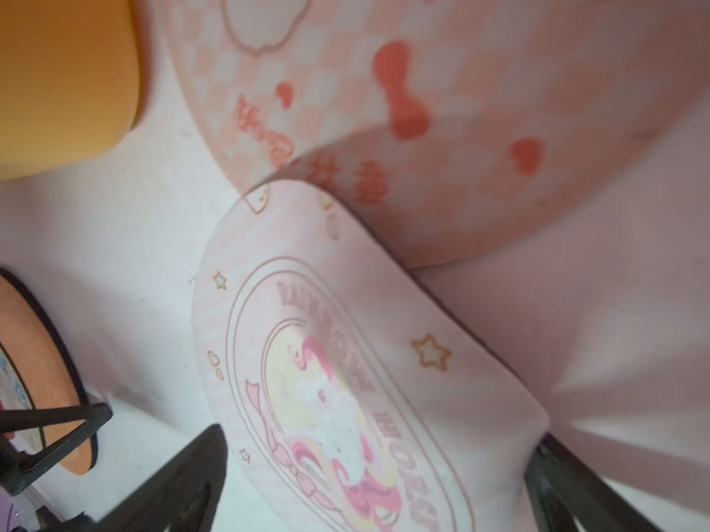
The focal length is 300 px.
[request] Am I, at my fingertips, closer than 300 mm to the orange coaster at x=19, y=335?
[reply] no
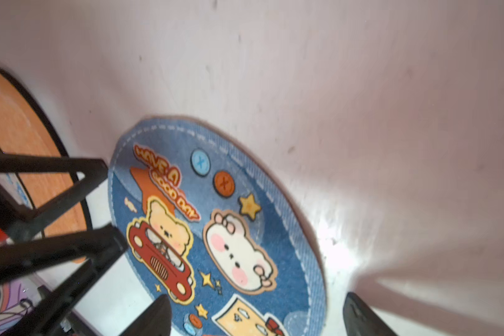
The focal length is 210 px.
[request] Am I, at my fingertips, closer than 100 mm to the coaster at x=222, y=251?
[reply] yes
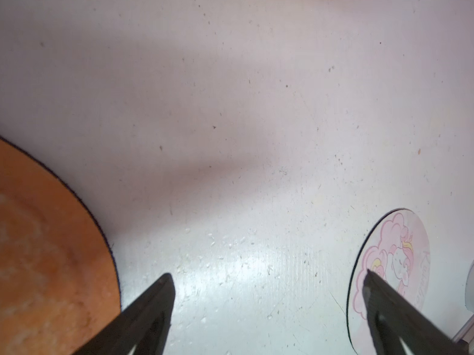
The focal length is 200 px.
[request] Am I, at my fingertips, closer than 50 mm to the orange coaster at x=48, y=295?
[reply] no
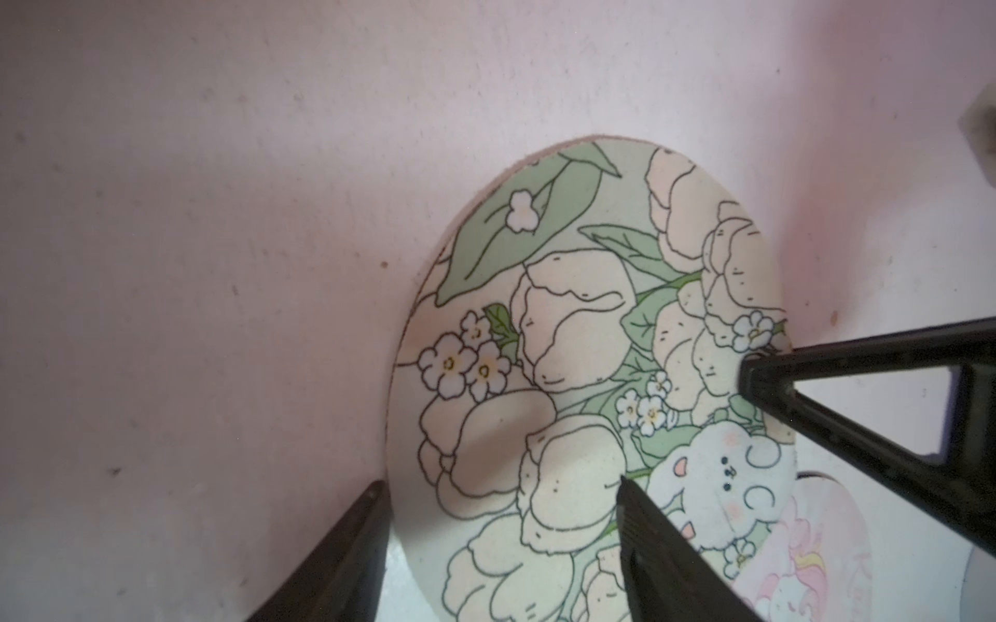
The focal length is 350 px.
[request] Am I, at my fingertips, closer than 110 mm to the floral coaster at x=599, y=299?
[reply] yes
